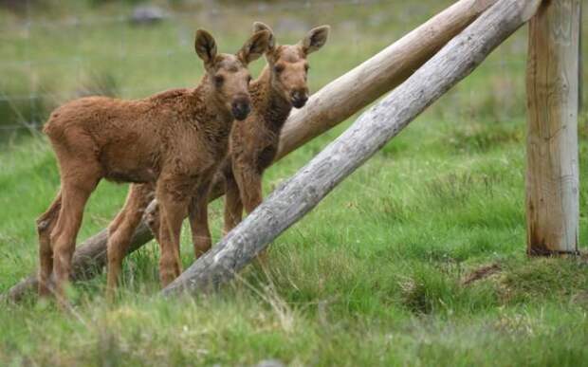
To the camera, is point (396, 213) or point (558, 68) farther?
point (396, 213)

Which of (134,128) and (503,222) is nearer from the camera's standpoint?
(134,128)

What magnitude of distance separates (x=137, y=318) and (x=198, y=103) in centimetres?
410

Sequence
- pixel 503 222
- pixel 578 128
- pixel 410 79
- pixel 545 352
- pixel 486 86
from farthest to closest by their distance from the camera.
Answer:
1. pixel 486 86
2. pixel 578 128
3. pixel 503 222
4. pixel 410 79
5. pixel 545 352

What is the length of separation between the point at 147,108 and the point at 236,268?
2635 millimetres

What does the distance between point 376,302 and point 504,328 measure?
1.54 m

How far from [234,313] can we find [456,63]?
3301mm

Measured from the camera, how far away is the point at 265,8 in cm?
3537

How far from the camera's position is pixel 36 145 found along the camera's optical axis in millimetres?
28078

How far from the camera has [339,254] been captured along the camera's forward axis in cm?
1784

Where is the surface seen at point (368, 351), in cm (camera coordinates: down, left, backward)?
(93, -41, -1379)

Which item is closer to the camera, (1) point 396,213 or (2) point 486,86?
(1) point 396,213

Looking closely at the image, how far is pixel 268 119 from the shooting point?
1950 cm

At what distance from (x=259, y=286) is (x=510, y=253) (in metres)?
3.48

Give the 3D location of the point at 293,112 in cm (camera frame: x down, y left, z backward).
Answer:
(-56, 0, -1959)

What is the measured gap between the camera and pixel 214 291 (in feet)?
50.5

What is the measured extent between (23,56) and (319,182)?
34.0 metres

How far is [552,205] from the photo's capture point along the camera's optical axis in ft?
60.5

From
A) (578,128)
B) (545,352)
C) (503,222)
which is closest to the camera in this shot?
(545,352)

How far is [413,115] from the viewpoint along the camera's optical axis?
16.6 metres

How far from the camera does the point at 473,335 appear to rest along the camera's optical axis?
48.1 ft

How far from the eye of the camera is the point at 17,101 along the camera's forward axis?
31641mm

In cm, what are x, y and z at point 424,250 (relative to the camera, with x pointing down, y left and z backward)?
(54, -104, -1973)
